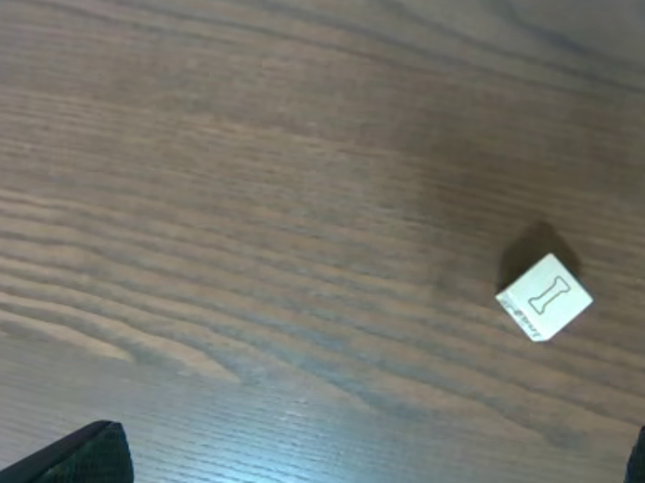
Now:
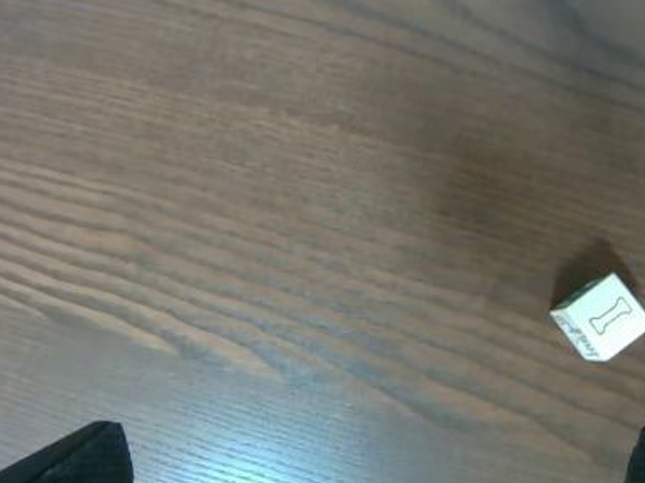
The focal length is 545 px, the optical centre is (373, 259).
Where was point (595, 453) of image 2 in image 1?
[549, 434]
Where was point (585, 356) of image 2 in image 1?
[532, 338]
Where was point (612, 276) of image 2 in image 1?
[549, 256]
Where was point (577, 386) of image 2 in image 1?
[527, 368]
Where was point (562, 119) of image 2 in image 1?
[499, 107]
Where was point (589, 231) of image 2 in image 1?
[531, 215]
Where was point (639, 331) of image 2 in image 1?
[578, 309]
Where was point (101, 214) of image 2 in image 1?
[52, 229]
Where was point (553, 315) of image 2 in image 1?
[498, 298]
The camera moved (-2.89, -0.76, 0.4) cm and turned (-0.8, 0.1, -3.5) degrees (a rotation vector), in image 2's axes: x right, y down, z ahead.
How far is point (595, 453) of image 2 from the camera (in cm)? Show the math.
Same point in image 1: (549, 434)
Lens distortion: small
Corrected for the turn = (549, 434) rotated by (0.8, -0.1, 3.5) degrees = (536, 436)
Shift in x = 536 − 595 = -59 px
Pixels from centre = 536 − 373 = 163 px
Depth = (focal length × move right − pixels from centre × move ahead) / shift = (545 × (-2.89) − 163 × 0.4) / (-59) = (-1575.05 − 65.2) / (-59) = -1640.25 / (-59) = 27.8 cm
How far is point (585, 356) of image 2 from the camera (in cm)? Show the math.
Same point in image 1: (532, 338)
Lens distortion: small
Corrected for the turn = (532, 338) rotated by (0.8, -0.1, 3.5) degrees = (526, 340)
Shift in x = 526 − 585 = -59 px
Pixels from centre = 526 − 373 = 153 px
Depth = (focal length × move right − pixels from centre × move ahead) / shift = (545 × (-2.89) − 153 × 0.4) / (-59) = (-1575.05 − 61.2) / (-59) = -1636.25 / (-59) = 27.7 cm
